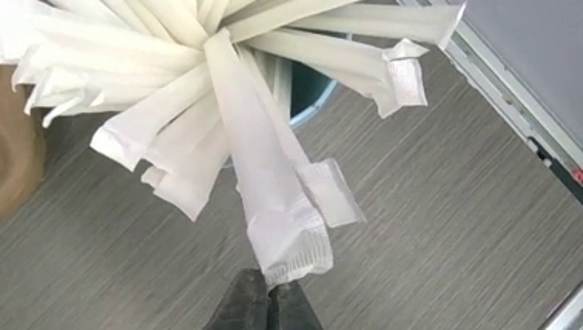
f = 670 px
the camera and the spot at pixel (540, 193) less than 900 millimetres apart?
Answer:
Yep
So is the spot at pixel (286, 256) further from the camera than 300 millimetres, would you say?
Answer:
Nope
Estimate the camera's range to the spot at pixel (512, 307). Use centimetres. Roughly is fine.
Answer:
Depth: 44 centimetres.
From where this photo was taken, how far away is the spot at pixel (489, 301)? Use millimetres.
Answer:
Maybe 434 millimetres.
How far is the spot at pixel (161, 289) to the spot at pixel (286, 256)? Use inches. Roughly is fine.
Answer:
Around 11 inches.
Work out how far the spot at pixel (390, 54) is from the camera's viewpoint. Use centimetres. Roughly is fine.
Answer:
Close to 20 centimetres.
